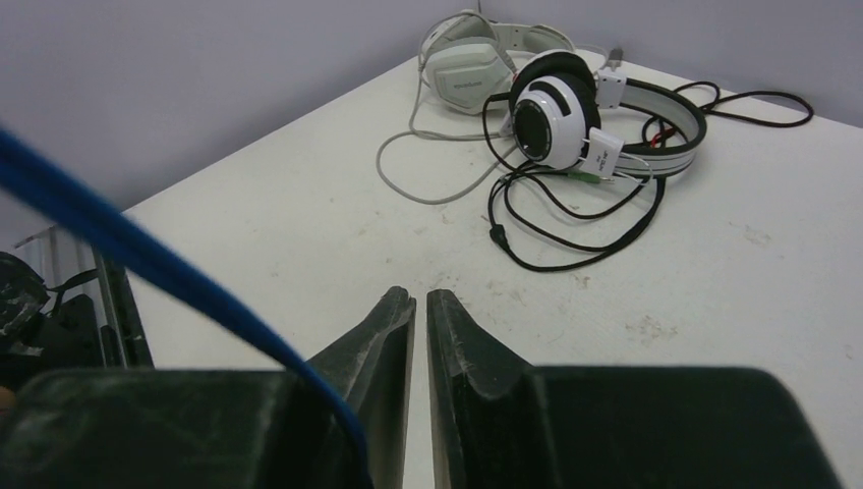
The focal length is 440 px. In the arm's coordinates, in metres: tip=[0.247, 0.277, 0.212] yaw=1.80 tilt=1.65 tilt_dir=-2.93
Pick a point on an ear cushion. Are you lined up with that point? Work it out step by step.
Ear cushion: at (562, 61)
Spot straight below the gripper: (484, 488)
Offset right in the picture ≈ 0.132 m
Offset up in the picture ≈ 0.382 m
Picture right, in the arm's axes = (cos(yaw), sin(yaw)) = (cos(1.80), sin(1.80)) = (-0.227, 0.974)
Picture up, in the arm's axes = (-sin(yaw), cos(yaw)) = (-0.974, -0.227)
Move = offset right · picture right + offset up · picture up = 0.132 · (-0.227, 0.974) + 0.382 · (-0.974, -0.227) = (-0.402, 0.042) m
New position = tip + move = (0.247, 0.277) + (-0.402, 0.042) = (-0.155, 0.319) m
Length of the move = √((-0.402)² + 0.042²) = 0.404 m
Lined up (within 0.02 m)? 0.404 ≥ 0.02, so no
